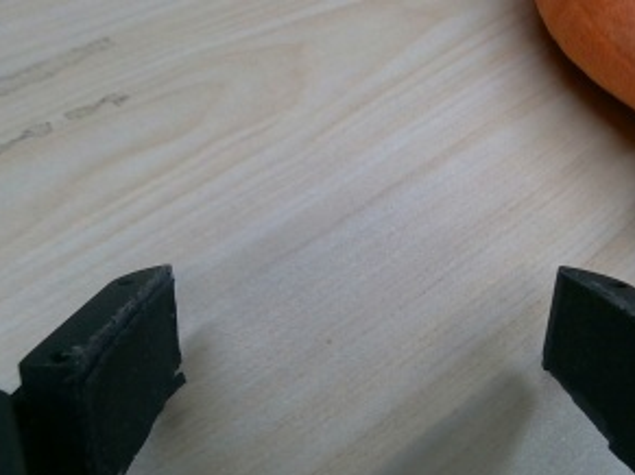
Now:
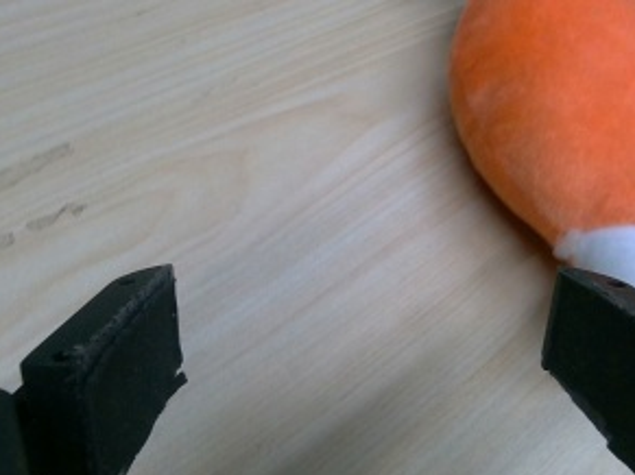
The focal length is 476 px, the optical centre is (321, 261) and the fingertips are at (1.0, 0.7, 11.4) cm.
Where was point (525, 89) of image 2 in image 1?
out of view
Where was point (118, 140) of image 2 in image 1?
[163, 34]
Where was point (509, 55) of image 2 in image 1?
out of view
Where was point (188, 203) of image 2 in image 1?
[240, 94]
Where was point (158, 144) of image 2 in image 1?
[205, 38]
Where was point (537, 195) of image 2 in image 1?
out of view
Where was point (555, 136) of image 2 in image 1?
out of view
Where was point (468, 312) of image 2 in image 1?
[563, 206]
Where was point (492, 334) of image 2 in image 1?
[593, 229]
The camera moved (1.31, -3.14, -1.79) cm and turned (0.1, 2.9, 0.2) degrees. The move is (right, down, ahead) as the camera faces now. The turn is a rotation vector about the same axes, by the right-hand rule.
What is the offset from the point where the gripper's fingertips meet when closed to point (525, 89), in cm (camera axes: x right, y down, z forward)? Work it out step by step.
Same point in image 1: out of view, so can't triangulate
Estimated depth ≈ 14.3 cm
Right of the camera ≈ 6.2 cm
Down from the camera ≈ -5.3 cm
Offset = (right, down, depth) − fingertips = (6.2, -5.3, 14.3) − (1.0, 0.7, 11.4) = (5.2, -6.0, 2.9) cm
Between the fingers? no
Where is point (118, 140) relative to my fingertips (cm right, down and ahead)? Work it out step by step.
Same point in image 1: (163, 34)
Lens distortion: small
Corrected for the turn = (163, 34) rotated by (-0.1, -2.9, -0.2) degrees = (135, 31)
Disparity in y = 31 − 140 = -109 px
Pixels from centre = 31 − 261 = -230 px
Depth = (focal length × move down − pixels from centre × move ahead) ÷ disparity = (476 × (-3.14) − (-230) × (-1.79)) ÷ (-109) = (-1494.64 − 411.7) ÷ (-109) = -1906.34 ÷ (-109) = 17.5 cm
Right of the camera = (x − centre x) × depth ÷ focal length = (118 − 321) × 17.5 ÷ 476 = -7.5 cm
Down from the camera = (y − centre y) × depth ÷ focal length = (140 − 261) × 17.5 ÷ 476 = -4.4 cm
Offset = (right, down, depth) − fingertips = (-7.5, -4.4, 17.5) − (1.0, 0.7, 11.4) = (-8.5, -5.1, 6.1) cm
Between the fingers? no
